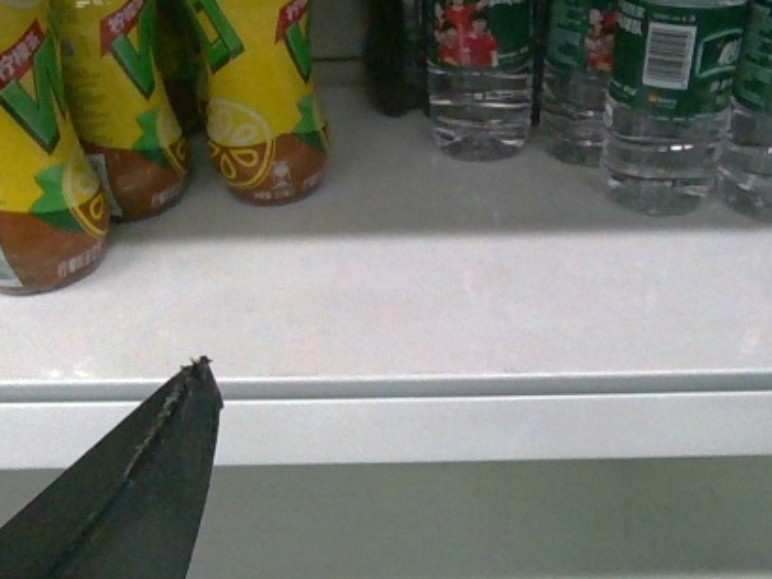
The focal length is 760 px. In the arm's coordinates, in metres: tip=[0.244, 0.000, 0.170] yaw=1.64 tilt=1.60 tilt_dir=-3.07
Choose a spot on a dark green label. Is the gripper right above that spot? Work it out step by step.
Dark green label: at (677, 53)
Spot straight below the gripper: below the image
Gap right in the image ≈ 0.099 m
Gap up in the image ≈ 0.277 m
Image right, in the arm's axes = (cos(yaw), sin(yaw)) = (cos(1.64), sin(1.64)) = (-0.069, 0.998)
Image up, in the arm's axes = (-sin(yaw), cos(yaw)) = (-0.998, -0.069)
Move = gap right · image right + gap up · image up = 0.099 · (-0.069, 0.998) + 0.277 · (-0.998, -0.069) = (-0.283, 0.080) m
Target = tip + move = (0.244, 0.000) + (-0.283, 0.080) = (-0.039, 0.080) m
Length of the move = √((-0.283)² + 0.080²) = 0.294 m
Lined up (within 0.02 m)? 0.294 ≥ 0.02, so no
